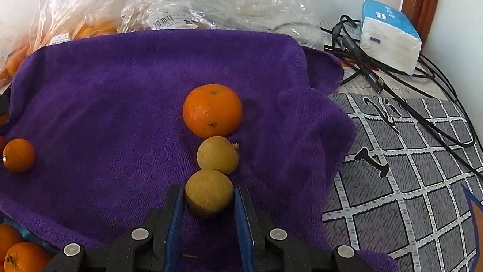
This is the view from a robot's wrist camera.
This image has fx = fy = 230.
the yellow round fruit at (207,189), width About 2.6 cm
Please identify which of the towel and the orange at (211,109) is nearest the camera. The orange
